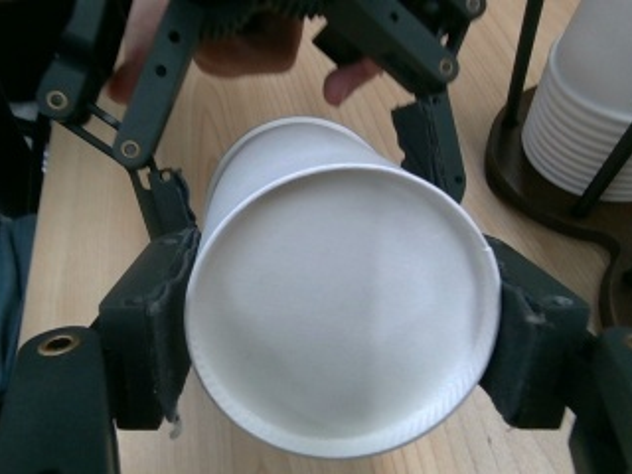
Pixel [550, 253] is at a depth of 8.4in.
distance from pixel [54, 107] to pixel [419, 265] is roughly 5.1in
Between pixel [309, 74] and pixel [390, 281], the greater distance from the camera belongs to pixel [309, 74].
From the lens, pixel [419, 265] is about 2.9in away.
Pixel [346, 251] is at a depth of 2.9in.
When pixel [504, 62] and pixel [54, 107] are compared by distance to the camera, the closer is pixel [54, 107].
